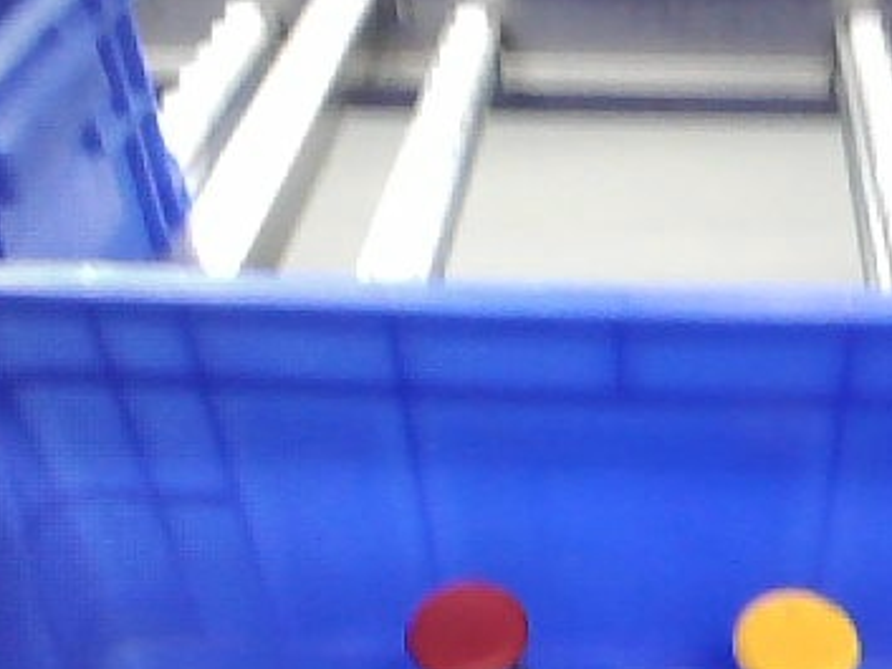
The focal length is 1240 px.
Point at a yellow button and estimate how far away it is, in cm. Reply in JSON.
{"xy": [794, 645], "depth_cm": 38.3}
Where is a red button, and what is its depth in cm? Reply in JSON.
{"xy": [468, 627], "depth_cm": 39.1}
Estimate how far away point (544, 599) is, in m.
0.46
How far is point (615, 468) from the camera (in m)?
0.41
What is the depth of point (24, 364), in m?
0.40
